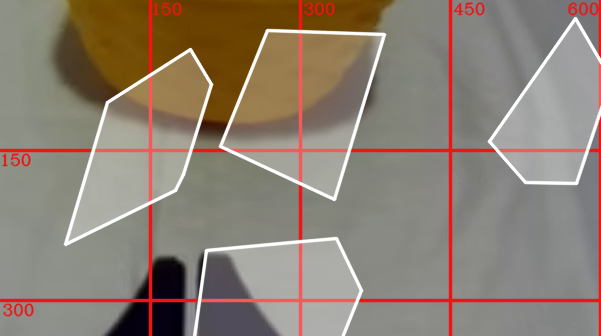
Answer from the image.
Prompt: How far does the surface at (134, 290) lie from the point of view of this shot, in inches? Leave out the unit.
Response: 10.5

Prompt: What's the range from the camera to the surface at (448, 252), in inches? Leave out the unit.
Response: 11.9

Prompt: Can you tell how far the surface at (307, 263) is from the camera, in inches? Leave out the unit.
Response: 11.4

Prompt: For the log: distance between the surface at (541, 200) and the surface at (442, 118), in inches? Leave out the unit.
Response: 2.9

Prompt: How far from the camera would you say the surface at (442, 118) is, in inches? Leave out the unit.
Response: 14.1

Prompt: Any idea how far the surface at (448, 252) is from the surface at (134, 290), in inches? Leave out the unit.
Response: 5.8

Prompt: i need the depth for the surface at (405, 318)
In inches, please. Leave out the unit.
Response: 10.9

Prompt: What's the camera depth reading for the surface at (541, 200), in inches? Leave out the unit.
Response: 13.0

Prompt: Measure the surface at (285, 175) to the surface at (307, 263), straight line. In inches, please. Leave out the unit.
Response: 2.0

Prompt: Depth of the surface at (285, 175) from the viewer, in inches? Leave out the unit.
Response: 12.5

